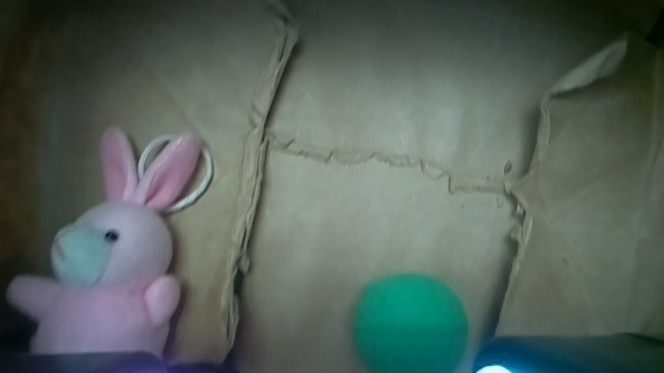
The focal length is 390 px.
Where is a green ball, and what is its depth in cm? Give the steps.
Position in the image: (411, 319)
Edges: (354, 330), (466, 330)
Apparent size = 466 - 354 = 112 px
True size: about 3.6 cm
Distance = focal length * true size / apparent size = 390 * 3.6 / 112 = 12.5 cm
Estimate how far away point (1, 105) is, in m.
0.137
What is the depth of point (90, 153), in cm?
15.0
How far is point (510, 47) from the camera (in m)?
0.143
